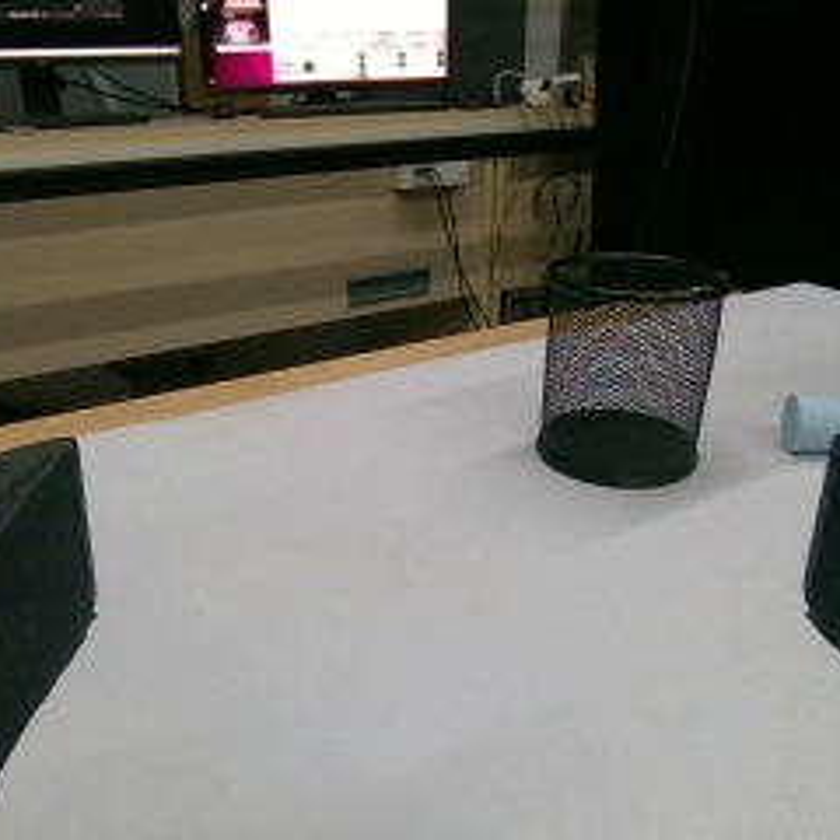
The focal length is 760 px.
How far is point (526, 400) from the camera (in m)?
0.481
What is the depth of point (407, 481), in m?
0.386
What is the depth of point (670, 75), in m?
1.421
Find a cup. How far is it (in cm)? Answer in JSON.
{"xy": [635, 302], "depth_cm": 33.2}
